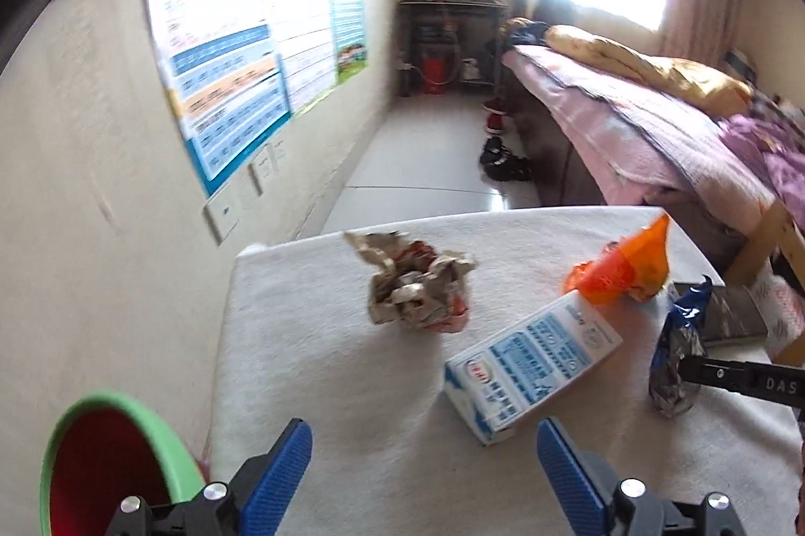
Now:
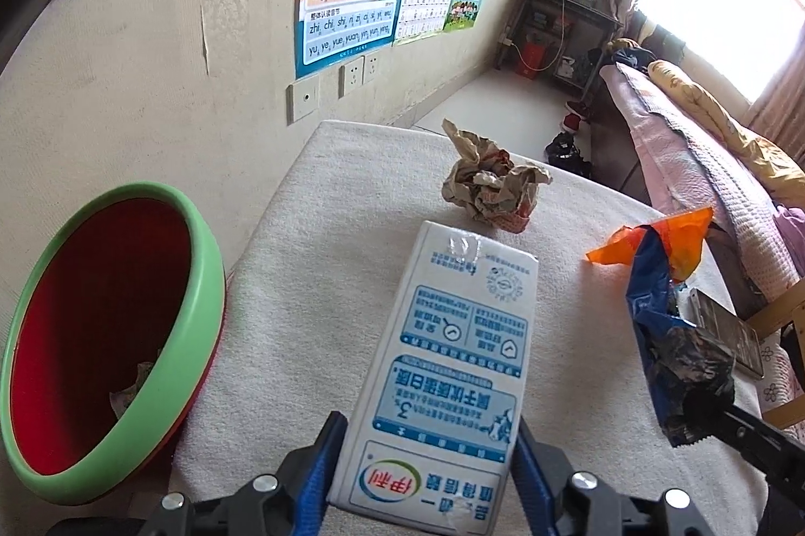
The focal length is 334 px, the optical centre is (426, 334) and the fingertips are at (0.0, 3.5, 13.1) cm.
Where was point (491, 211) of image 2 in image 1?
[425, 322]
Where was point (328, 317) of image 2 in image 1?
[305, 494]
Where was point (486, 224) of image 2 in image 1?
[425, 333]
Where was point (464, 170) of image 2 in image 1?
[382, 284]
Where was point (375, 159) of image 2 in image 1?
[296, 290]
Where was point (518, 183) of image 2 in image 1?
[441, 286]
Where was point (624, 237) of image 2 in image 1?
[580, 282]
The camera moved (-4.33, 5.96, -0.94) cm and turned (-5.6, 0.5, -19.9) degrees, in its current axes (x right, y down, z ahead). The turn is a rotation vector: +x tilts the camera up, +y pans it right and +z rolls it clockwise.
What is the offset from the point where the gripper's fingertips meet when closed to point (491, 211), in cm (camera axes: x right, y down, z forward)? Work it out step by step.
Match in image 1: (425, 322)
Lens distortion: too large to triangulate
Estimated depth ≈ 22.6 cm
Right of the camera ≈ 4.7 cm
Down from the camera ≈ -8.9 cm
Offset = (right, down, depth) - fingertips = (4.7, -8.9, 22.6) - (0.0, 3.5, 13.1) = (4.7, -12.4, 9.5) cm
Is that point where the fingertips would close? no
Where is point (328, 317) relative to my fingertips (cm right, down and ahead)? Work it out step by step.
Match in image 1: (305, 494)
Lens distortion: too large to triangulate
Estimated depth ≈ 19.2 cm
Right of the camera ≈ -5.8 cm
Down from the camera ≈ -1.0 cm
Offset = (right, down, depth) - fingertips = (-5.8, -1.0, 19.2) - (0.0, 3.5, 13.1) = (-5.8, -4.5, 6.1) cm
Is that point where the fingertips would close? no
